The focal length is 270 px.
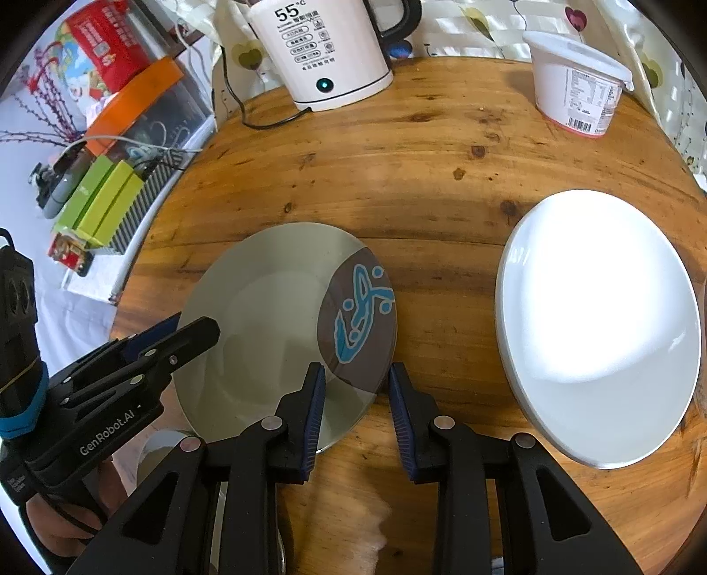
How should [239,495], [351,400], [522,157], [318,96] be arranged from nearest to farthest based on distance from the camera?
[239,495], [351,400], [522,157], [318,96]

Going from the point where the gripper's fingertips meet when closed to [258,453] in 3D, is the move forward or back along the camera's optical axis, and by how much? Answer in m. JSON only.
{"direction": "back", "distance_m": 0.068}

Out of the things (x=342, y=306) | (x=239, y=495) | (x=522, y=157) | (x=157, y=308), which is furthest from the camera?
(x=157, y=308)

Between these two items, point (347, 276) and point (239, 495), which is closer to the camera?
point (239, 495)

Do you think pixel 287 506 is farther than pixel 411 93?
No

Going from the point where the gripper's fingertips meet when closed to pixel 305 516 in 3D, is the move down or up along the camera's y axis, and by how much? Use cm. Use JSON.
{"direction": "down", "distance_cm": 9.1}

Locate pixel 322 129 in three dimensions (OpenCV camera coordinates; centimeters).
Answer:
(-3.4, -19.1, 26.0)

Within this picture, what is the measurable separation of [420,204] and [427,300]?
7.3cm

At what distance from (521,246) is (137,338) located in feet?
0.719

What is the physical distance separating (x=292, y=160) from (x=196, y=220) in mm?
132

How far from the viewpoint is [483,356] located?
0.423 feet

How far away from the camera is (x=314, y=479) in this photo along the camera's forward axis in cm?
13.0

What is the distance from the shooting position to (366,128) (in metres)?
0.236

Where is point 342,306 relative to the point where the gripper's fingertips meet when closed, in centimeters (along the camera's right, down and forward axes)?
(-0.7, -3.3, 1.6)

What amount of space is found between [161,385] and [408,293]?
5.66 inches

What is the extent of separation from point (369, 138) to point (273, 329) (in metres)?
0.196

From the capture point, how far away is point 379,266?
13.8 cm

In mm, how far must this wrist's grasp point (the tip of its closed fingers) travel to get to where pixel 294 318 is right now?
51

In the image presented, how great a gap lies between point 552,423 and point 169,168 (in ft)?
1.961

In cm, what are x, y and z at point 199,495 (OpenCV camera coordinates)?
(-4.0, 5.1, 4.8)

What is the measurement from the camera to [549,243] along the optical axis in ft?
0.269

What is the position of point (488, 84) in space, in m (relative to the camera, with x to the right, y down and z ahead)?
(0.165, -0.264, 0.223)

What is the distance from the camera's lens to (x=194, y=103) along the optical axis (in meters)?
0.431

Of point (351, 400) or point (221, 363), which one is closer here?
point (351, 400)

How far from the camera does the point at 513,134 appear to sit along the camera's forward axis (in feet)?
0.590

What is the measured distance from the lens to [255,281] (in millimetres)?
173

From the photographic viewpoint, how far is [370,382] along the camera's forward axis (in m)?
0.118
